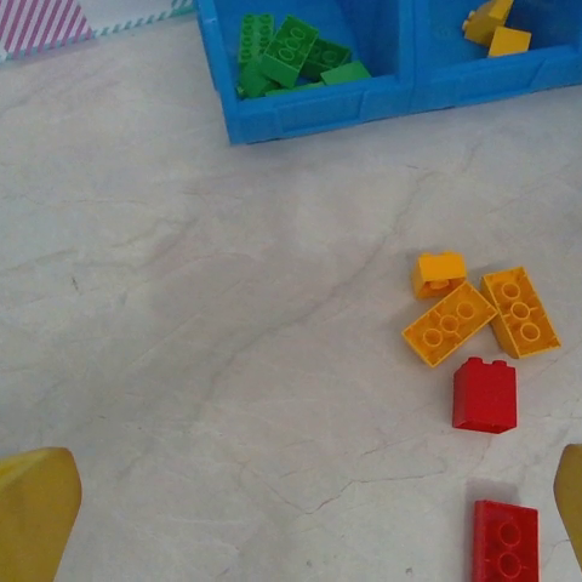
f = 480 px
The camera sees the red block at (484,387) at a depth of 11.8 in.
In this image, the blue tray at (411,45) sits on the gripper's right.
Measured from the fingertips, the green lego at (255,39) is 17.6 in away.
For the jaws to reach the green brick at (285,57), they need to travel 0.9 in left, 3.0 in up and 14.8 in forward.
The blue tray at (411,45) lies ahead of the gripper tips, along the gripper axis, by 13.2 in.
Relative to where the jaws point in the wrist view, the blue tray at (411,45) is 3.3 in up.
